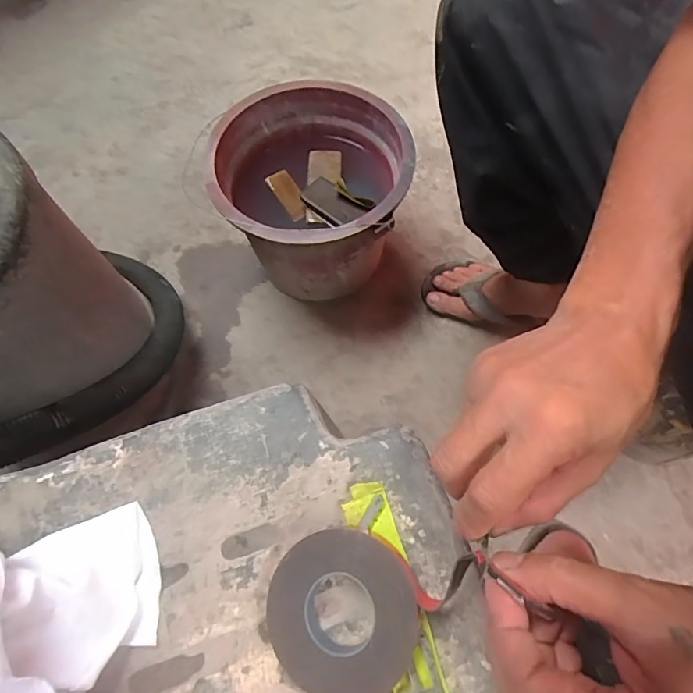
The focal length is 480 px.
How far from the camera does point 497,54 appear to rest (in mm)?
347

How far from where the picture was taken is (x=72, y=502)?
11.45 inches

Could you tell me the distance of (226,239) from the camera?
81.7 centimetres

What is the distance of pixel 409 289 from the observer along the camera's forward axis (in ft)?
2.552

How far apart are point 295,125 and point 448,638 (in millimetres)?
672

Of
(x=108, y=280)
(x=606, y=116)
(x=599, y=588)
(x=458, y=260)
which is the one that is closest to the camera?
(x=599, y=588)

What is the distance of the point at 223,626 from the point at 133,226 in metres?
0.725

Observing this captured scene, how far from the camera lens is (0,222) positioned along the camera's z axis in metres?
0.392

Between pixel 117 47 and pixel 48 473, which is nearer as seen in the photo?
pixel 48 473

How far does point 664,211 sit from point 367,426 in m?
0.503

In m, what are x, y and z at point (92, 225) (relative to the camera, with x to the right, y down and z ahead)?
(-0.440, -0.210, 0.824)

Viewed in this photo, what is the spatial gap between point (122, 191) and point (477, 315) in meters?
0.660

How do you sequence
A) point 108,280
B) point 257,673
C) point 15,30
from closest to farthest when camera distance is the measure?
point 257,673, point 108,280, point 15,30

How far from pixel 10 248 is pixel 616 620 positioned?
0.475m

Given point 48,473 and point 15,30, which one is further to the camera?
point 15,30

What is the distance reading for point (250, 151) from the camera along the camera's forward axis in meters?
0.699

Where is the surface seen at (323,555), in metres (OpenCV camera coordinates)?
(-0.013, 0.117, 0.268)

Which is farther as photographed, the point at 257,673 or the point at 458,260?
the point at 458,260

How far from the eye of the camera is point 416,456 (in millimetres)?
294

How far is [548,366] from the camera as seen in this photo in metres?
0.225

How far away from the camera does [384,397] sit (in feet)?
2.336

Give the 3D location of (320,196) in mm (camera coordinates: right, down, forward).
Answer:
(-37, -212, 672)

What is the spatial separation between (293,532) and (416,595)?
80 mm
